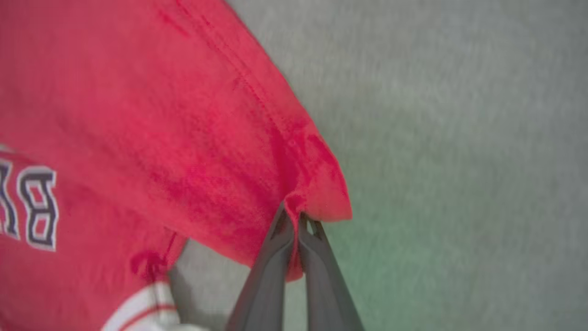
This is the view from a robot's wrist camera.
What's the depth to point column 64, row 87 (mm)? 137 millimetres
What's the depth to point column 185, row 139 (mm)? 129 millimetres
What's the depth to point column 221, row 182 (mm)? 125 millimetres
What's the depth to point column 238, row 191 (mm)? 124 millimetres
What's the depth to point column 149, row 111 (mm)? 131 millimetres
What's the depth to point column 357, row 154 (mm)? 130 millimetres
